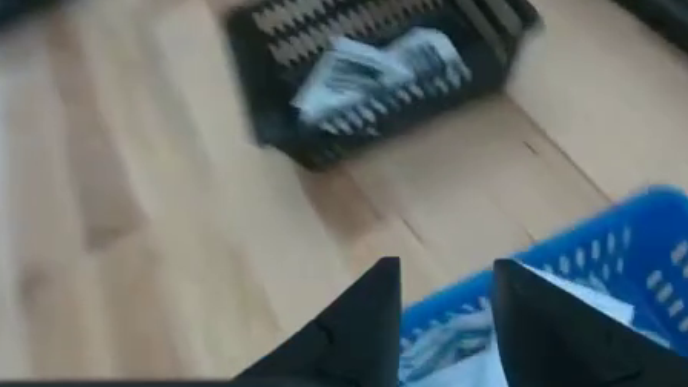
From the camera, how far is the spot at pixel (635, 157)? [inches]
About 9.7 in from the camera.
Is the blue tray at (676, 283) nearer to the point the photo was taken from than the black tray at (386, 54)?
yep
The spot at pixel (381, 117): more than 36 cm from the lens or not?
nope
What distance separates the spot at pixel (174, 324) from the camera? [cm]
Roughly 27.3 cm.
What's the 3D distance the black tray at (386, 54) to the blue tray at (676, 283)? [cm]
21.0 cm or so.
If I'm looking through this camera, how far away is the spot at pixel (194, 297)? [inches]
The camera is 11.0 in from the spot at pixel (194, 297).
